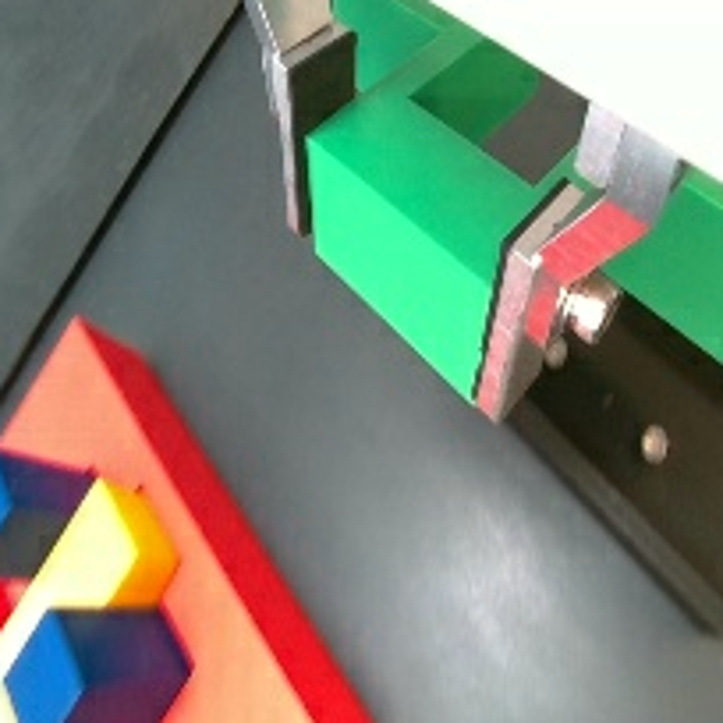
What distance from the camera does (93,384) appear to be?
29.7 centimetres

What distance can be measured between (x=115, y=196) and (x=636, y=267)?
36.7cm

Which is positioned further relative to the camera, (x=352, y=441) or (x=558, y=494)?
(x=352, y=441)

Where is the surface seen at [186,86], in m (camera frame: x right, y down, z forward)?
(-0.126, -0.148, 0.407)

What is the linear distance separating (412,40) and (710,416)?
16.1 cm

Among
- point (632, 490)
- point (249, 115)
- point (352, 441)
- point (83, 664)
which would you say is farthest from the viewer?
point (249, 115)

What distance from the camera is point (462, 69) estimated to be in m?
0.176

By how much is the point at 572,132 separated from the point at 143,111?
0.284 metres

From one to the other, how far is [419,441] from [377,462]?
23 millimetres

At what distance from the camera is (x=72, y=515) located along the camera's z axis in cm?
24.8

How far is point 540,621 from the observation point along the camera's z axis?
234 mm

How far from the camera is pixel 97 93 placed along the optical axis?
0.383 meters

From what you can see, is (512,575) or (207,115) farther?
(207,115)

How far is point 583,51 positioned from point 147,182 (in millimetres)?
381

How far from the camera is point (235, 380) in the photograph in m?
0.328

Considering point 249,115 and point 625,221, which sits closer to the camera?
point 625,221

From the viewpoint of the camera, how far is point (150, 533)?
245 mm

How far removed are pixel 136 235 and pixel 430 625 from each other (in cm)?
28.3

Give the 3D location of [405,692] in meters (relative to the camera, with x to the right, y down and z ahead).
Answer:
(0.020, 0.114, 0.248)

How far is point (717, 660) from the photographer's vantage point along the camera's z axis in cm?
20.6

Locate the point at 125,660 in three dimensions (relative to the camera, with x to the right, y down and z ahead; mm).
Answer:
(-91, 87, 210)

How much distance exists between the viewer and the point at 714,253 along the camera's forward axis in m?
0.144

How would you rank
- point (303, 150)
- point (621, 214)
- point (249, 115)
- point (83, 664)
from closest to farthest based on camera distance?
point (621, 214) < point (303, 150) < point (83, 664) < point (249, 115)
